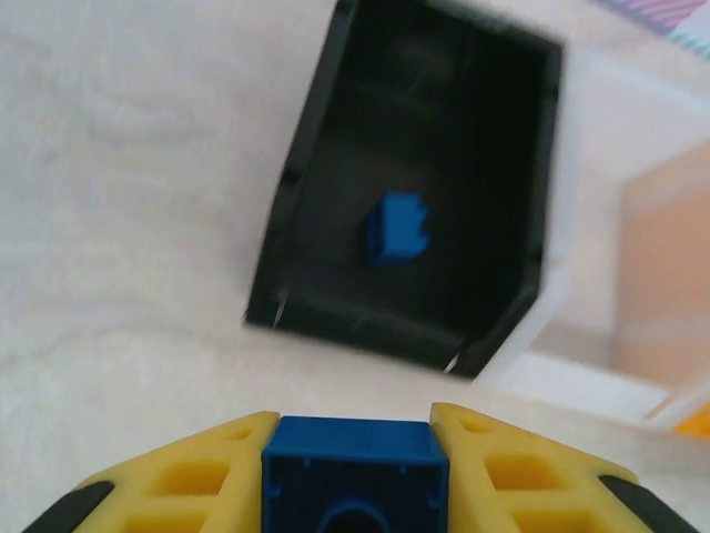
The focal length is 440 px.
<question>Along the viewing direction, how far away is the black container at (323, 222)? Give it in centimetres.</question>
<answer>roughly 25.2 cm</answer>
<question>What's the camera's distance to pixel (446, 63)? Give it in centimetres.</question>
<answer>roughly 24.6 cm</answer>
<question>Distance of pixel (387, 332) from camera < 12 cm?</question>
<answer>no</answer>
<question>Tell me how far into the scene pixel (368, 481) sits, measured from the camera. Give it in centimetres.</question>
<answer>roughly 7.2 cm</answer>
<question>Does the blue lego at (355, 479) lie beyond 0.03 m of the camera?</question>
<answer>yes</answer>
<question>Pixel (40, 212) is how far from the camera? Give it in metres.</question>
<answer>roughly 0.221 m</answer>
